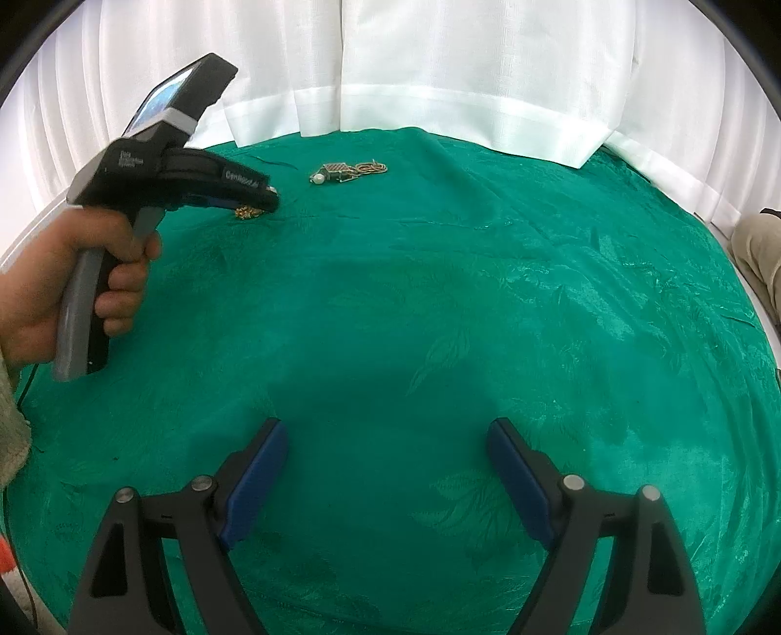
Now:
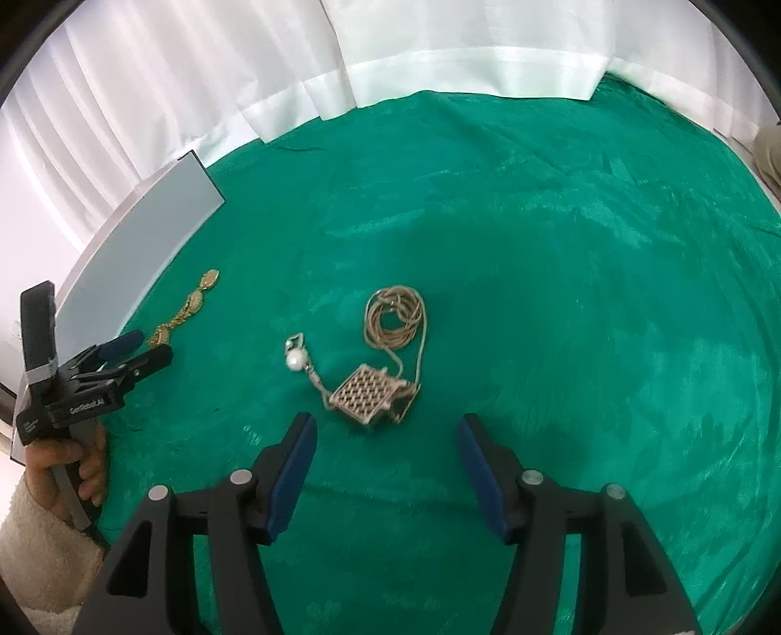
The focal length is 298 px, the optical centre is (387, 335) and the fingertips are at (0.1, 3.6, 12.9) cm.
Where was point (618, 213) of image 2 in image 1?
[604, 297]
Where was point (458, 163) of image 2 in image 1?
[435, 211]
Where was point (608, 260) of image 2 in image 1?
[591, 353]
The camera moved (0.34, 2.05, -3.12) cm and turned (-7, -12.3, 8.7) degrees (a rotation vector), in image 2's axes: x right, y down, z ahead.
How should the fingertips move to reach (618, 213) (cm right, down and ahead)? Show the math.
Same point in image 1: (604, 297)
Lens distortion: too large to triangulate
Depth ≈ 15.0 cm
Right of the camera ≈ 16.3 cm
Down from the camera ≈ -8.7 cm
From the fingertips = (right, down, depth) - fingertips = (16.3, -8.7, 15.0) - (0.1, 3.6, 12.9) = (16.2, -12.3, 2.1) cm
Between the fingers? no
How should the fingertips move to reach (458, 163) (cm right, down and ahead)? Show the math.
Same point in image 1: (435, 211)
Lens distortion: too large to triangulate
Depth ≈ 22.4 cm
Right of the camera ≈ 6.1 cm
Down from the camera ≈ -15.1 cm
From the fingertips = (right, down, depth) - fingertips = (6.1, -15.1, 22.4) - (0.1, 3.6, 12.9) = (6.0, -18.7, 9.5) cm
Between the fingers? no
